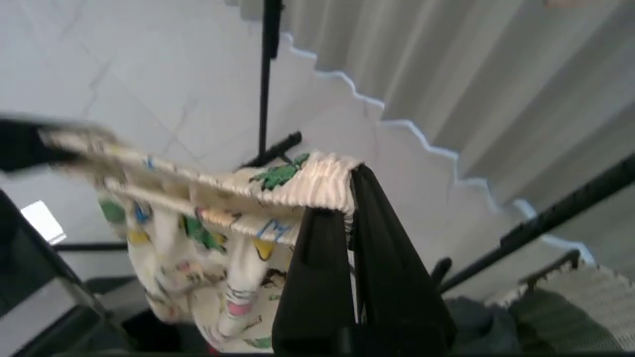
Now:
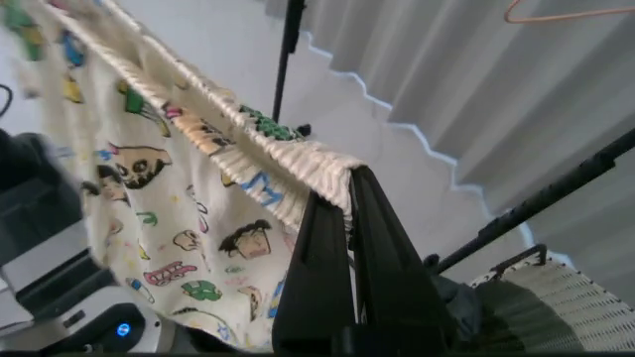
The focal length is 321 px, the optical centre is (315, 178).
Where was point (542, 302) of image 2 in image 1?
[573, 306]
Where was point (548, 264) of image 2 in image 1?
[580, 267]
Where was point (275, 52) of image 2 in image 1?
[256, 60]
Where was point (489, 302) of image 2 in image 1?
[513, 308]
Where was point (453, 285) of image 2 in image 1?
[484, 309]
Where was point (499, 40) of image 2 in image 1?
[493, 25]
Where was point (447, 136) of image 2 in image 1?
[445, 131]
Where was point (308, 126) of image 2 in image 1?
[298, 134]
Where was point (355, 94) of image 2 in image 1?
[344, 94]
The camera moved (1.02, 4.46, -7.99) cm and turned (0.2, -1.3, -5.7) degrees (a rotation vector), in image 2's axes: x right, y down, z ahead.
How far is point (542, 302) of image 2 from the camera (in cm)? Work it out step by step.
Match in image 1: (573, 306)
Lens distortion: small
Without the rotation = (573, 306) rotated by (-0.2, 1.3, 5.7) degrees = (571, 336)
Parallax in y = 336 - 302 = 34 px
Pixels from centre = 336 - 178 = 158 px
Depth = (focal length × move down - pixels from centre × move ahead) / parallax = (321 × 4.46 - 158 × (-7.99)) / 34 = (1431.66 - (-1262.42)) / 34 = 2694.08 / 34 = 79.2 cm
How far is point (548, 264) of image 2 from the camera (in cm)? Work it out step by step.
Match in image 1: (580, 267)
Lens distortion: small
Without the rotation = (580, 267) rotated by (-0.2, 1.3, 5.7) degrees = (582, 297)
Parallax in x = 582 - 548 = 34 px
Pixels from centre = 582 - 315 = 267 px
Depth = (focal length × move right - pixels from centre × move ahead) / parallax = (321 × 1.02 - 267 × (-7.99)) / 34 = (327.42 - (-2133.33)) / 34 = 2460.75 / 34 = 72.4 cm
